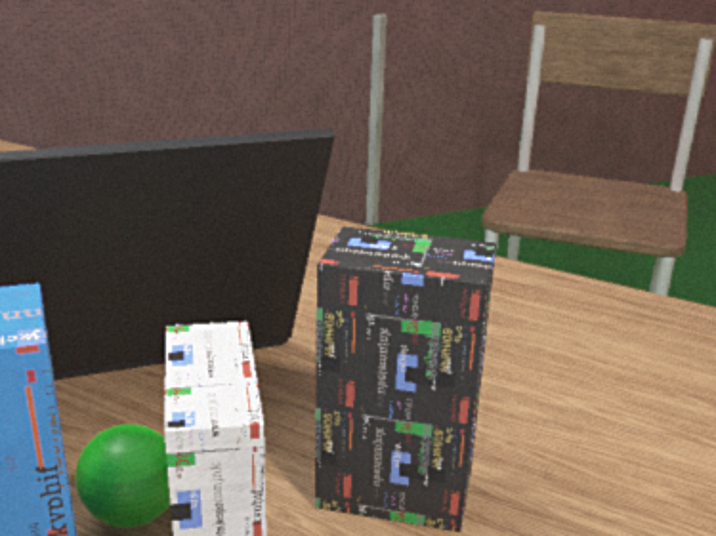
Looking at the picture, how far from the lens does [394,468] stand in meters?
0.529

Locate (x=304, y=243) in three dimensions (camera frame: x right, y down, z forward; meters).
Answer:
(-0.039, -0.018, 0.658)

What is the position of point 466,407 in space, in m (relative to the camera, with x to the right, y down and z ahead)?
(0.062, 0.079, 0.501)

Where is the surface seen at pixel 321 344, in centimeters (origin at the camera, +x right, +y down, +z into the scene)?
(-2.0, 4.4, 50.6)

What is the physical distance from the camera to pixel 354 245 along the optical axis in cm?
51.2

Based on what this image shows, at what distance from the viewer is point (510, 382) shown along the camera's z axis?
705mm

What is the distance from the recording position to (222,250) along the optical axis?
636mm

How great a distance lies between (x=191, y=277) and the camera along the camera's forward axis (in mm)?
647

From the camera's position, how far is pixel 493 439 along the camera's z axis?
0.631 m

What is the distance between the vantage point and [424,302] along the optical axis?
481 mm

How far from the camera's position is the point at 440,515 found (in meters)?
0.535

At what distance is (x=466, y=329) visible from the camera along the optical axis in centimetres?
48.2
